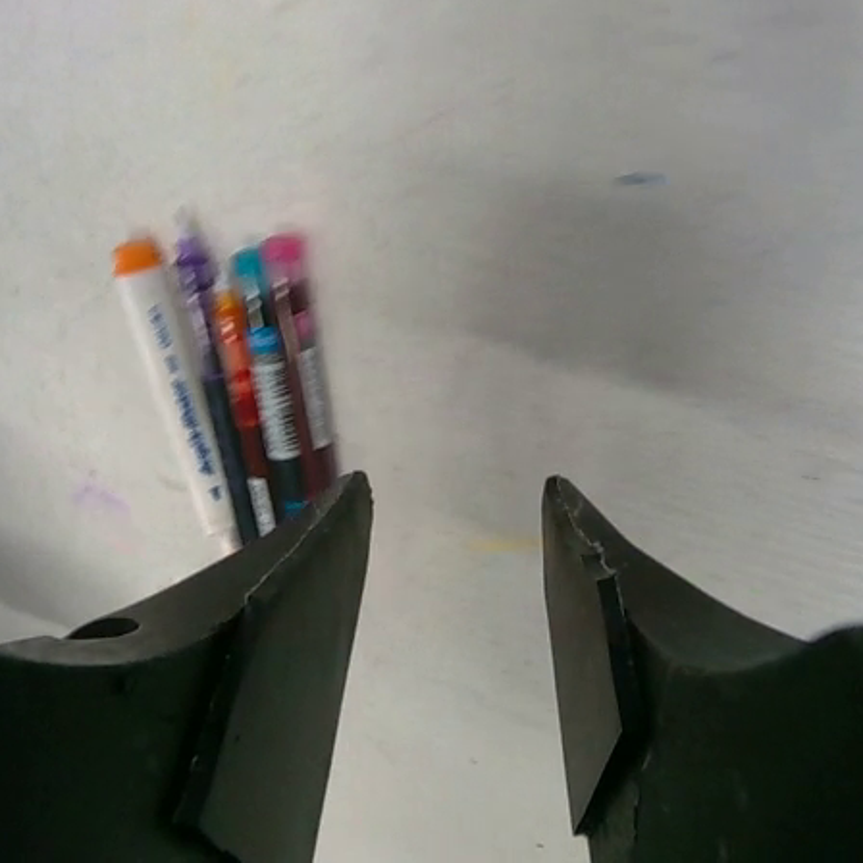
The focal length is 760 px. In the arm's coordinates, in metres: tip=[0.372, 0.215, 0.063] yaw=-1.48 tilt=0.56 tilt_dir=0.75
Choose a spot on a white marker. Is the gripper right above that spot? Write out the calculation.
White marker: pixel (141, 274)
Going straight down, the gripper lands at: (532, 398)
Gap right in the image: about -0.109 m
Gap up in the image: about 0.024 m
Image right, in the arm's axes = (cos(yaw), sin(yaw)) = (cos(-1.48), sin(-1.48)) = (0.091, -0.996)
Image up, in the arm's axes = (-sin(yaw), cos(yaw)) = (0.996, 0.091)
Move = gap right * image right + gap up * image up = -0.109 * (0.091, -0.996) + 0.024 * (0.996, 0.091) = (0.014, 0.111) m
New position = tip + move = (0.372, 0.215) + (0.014, 0.111) = (0.386, 0.326) m
Length of the move = sqrt(0.014^2 + 0.111^2) = 0.112 m
Lined up (within 0.02 m)? 0.112 >= 0.02, so no
